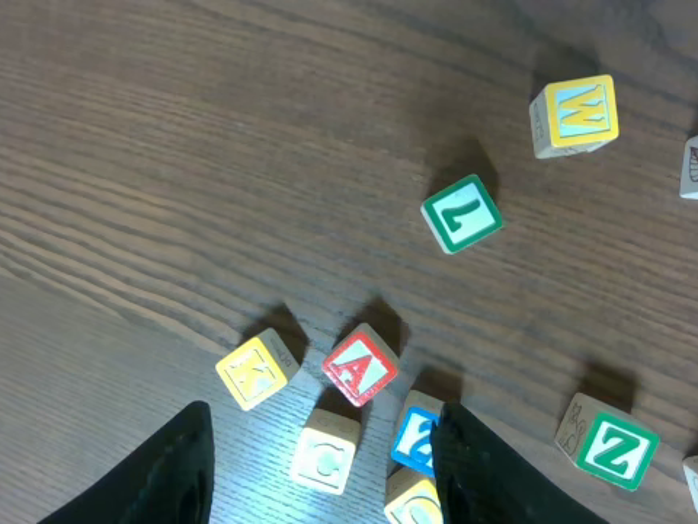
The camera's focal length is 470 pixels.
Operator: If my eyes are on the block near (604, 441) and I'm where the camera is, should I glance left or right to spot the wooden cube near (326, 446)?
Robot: left
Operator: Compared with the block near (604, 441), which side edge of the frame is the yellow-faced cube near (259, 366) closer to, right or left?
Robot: left
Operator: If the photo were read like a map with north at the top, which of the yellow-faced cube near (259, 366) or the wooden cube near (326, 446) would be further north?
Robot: the yellow-faced cube
